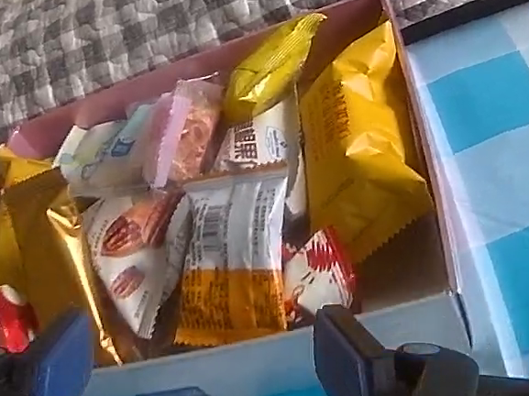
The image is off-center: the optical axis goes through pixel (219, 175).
Provide the 3D position vector of the yellow packet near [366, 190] in the camera's frame, axes x forward, y left, z up, in inches.
(10.5, -2.6, -0.4)
